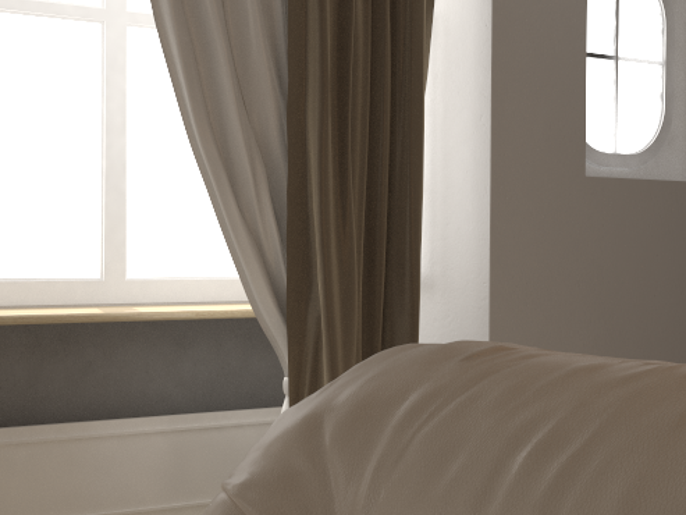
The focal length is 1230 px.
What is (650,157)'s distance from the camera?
15.2ft

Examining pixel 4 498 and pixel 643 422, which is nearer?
pixel 643 422

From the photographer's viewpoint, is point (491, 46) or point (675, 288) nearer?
point (491, 46)

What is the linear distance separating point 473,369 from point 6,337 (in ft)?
9.38

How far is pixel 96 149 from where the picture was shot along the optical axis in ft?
13.8

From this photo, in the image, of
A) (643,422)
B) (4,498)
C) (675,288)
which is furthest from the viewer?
(675,288)

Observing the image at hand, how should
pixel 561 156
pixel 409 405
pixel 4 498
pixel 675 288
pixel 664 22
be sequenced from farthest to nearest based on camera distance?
pixel 664 22, pixel 675 288, pixel 561 156, pixel 4 498, pixel 409 405

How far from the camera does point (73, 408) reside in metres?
4.01

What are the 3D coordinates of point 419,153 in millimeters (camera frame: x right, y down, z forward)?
(230, -315, 3783)

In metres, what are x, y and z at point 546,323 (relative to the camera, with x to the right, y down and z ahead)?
(0.65, 0.21, 4.01)

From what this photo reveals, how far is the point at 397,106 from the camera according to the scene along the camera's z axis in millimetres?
3793

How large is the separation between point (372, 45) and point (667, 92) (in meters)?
1.43

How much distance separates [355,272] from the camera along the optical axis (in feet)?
11.9

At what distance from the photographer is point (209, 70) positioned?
3.52 m

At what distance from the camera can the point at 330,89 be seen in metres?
3.64

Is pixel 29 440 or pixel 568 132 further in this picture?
pixel 568 132

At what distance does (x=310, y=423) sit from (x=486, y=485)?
0.29 m

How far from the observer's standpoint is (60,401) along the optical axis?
3984 millimetres

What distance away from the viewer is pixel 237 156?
354 centimetres

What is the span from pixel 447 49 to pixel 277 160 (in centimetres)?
77

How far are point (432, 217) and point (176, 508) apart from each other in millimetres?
1295

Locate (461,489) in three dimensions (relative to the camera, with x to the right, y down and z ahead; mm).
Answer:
(106, 209, 1119)

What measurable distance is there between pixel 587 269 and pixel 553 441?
122 inches
